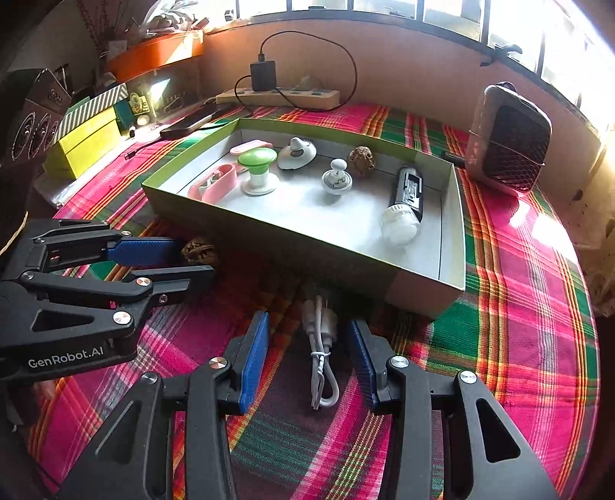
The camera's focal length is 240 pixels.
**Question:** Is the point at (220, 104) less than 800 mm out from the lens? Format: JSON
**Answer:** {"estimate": true}

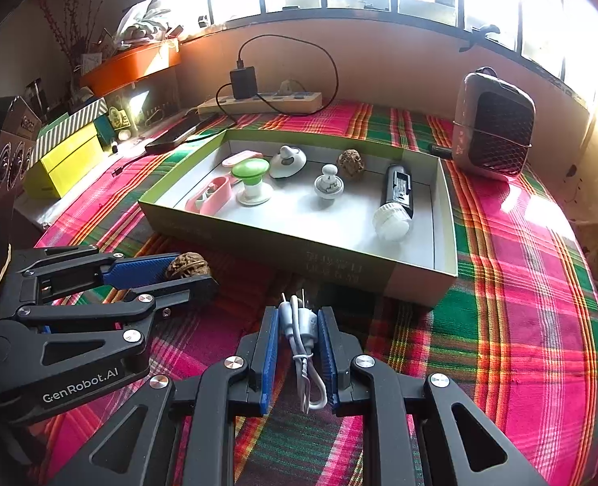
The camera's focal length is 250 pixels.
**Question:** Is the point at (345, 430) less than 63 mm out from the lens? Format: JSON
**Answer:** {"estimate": false}

